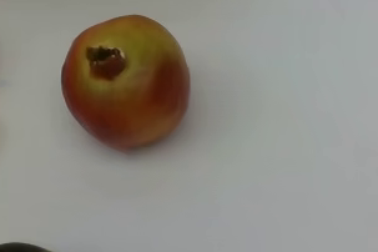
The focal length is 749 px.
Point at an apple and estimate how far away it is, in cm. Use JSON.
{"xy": [125, 80], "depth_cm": 39.7}
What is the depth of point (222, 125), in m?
0.460
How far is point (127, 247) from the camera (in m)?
0.411
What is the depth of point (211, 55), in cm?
49.8
